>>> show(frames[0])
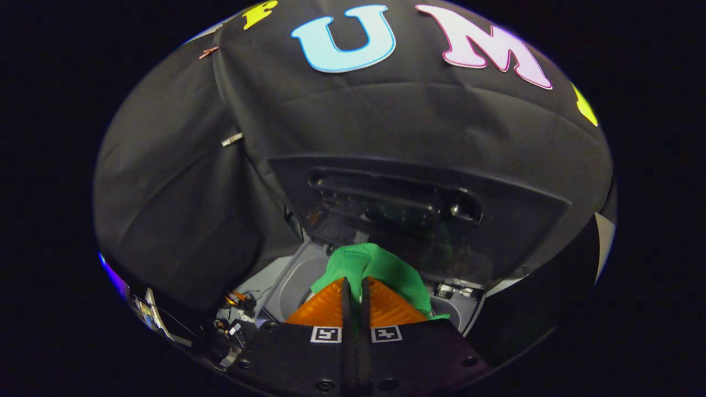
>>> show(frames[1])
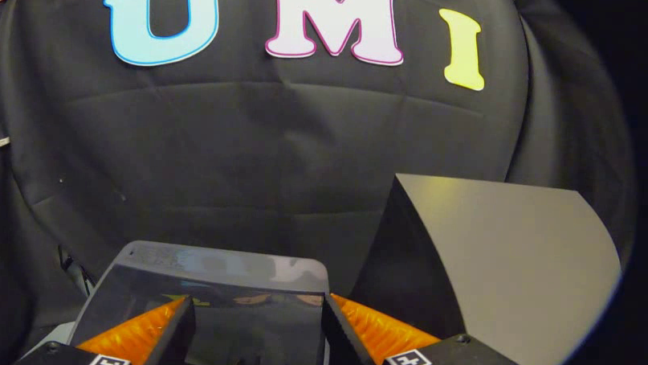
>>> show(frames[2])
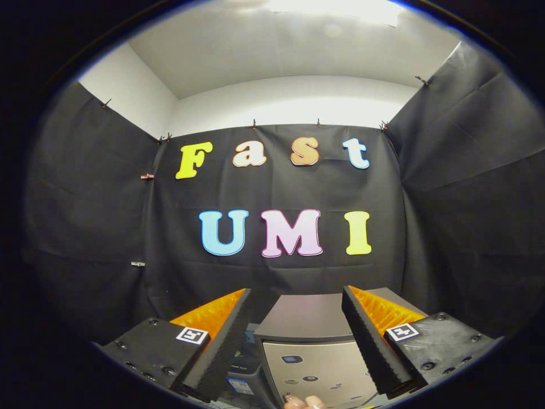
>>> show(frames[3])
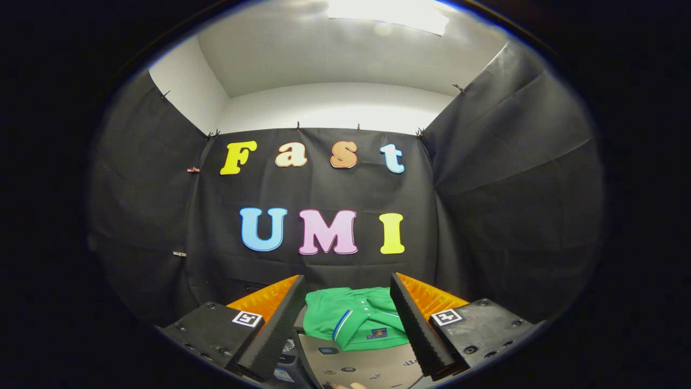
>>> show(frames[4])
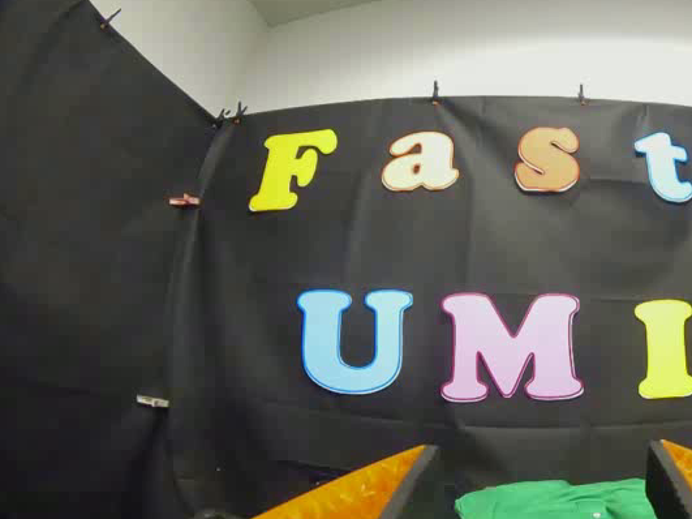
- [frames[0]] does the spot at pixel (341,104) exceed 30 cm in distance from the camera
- yes
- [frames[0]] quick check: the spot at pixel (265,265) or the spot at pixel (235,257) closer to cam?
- the spot at pixel (235,257)
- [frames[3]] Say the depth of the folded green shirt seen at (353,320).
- ~31.0 cm
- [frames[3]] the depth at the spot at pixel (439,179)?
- ~115.5 cm
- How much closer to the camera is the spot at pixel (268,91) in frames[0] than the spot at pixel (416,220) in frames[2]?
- 37.4 cm
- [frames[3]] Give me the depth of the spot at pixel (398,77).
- ~174.3 cm
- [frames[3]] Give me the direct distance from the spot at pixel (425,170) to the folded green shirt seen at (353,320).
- ~130.2 cm
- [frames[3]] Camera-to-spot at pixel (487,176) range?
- ~70.4 cm
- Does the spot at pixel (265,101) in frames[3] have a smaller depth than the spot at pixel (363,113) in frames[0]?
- no
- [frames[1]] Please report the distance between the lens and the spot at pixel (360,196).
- ~78.0 cm
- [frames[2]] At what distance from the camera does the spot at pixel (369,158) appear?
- ~119.5 cm
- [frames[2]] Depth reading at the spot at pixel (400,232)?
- ~97.9 cm
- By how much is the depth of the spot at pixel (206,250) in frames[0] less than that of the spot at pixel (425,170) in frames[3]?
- 49.4 cm
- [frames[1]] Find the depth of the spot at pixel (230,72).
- ~54.3 cm
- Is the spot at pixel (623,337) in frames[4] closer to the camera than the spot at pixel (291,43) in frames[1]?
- no
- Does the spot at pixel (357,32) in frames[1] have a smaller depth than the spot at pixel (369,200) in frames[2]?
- yes
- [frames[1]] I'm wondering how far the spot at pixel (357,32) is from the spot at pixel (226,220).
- ~70.6 cm
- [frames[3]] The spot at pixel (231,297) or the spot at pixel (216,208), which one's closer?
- the spot at pixel (231,297)
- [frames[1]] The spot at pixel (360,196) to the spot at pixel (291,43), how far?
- ~51.4 cm
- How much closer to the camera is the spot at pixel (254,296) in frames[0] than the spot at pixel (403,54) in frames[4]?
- 65.2 cm
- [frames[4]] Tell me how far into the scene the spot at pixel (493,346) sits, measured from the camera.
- ~100.9 cm
